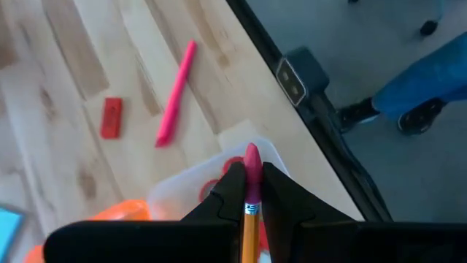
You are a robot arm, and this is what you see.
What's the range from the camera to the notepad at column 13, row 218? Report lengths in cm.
Looks like 26.2 cm.

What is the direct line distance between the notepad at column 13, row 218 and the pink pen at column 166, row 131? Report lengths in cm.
Just about 19.6 cm.

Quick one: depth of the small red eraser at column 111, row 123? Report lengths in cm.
I'd estimate 28.0 cm.

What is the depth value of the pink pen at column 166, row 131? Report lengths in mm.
About 267 mm from the camera.

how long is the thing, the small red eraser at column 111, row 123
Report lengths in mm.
50 mm.

